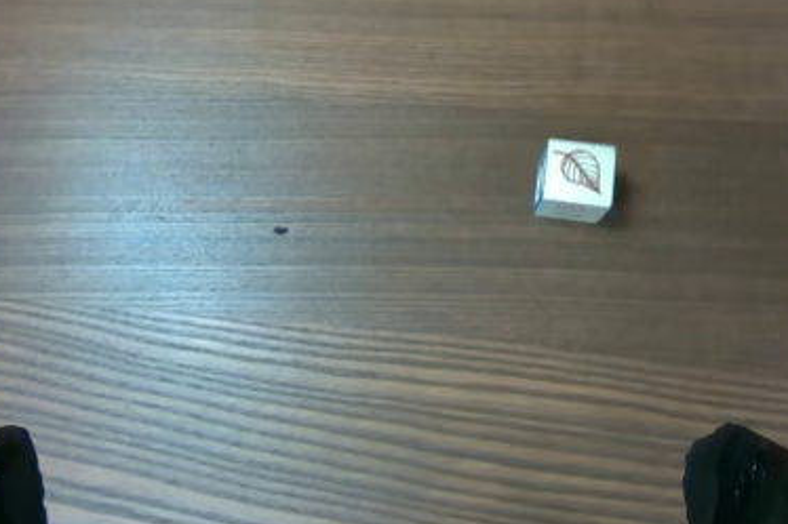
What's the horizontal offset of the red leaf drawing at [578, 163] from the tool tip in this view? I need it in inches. Right by 3.6 in
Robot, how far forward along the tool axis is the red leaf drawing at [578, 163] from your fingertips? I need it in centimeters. 21.5 cm
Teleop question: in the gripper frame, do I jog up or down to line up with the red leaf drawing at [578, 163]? Down
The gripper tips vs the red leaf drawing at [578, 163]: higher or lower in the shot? Lower
